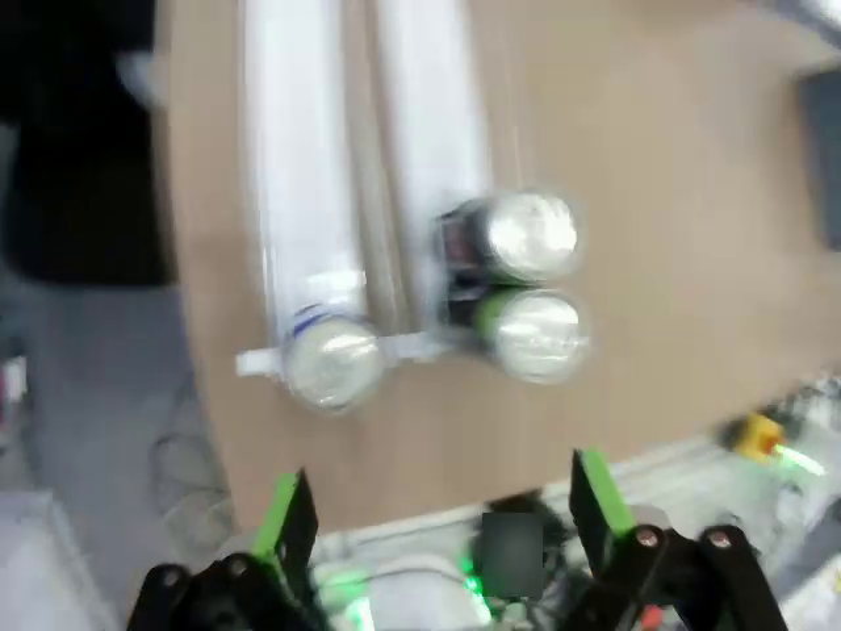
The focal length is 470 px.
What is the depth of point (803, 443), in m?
0.71
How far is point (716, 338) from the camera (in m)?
0.49
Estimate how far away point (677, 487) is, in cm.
68.1
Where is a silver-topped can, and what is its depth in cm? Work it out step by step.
Pixel: (509, 237)
Opposite edges: (511, 193), (511, 281)
Apparent span = 281 - 193 = 88 px
True span: about 4.9 cm
Depth = focal length * true span / apparent span = 470 * 4.9 / 88 = 26.2 cm
